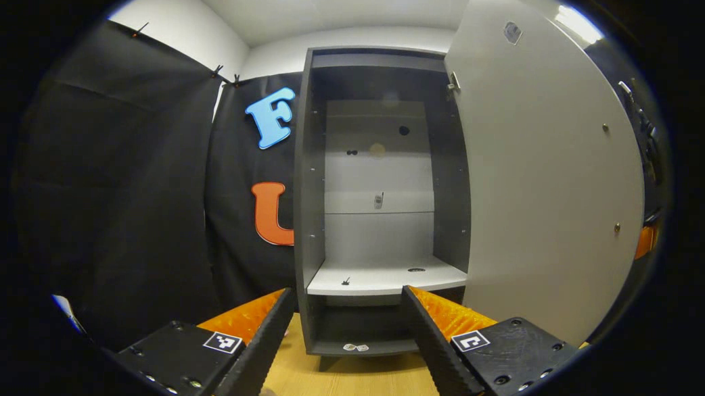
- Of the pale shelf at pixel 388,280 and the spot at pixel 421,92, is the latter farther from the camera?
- Yes.
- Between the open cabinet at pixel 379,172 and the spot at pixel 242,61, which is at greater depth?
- The spot at pixel 242,61.
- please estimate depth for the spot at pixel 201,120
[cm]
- 77.9 cm.
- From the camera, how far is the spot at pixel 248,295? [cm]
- 82.4 cm.
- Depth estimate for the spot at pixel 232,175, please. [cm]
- 86.0 cm.
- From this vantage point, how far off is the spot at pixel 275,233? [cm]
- 83.9 cm.
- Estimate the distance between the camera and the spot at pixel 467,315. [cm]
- 9.1 cm.
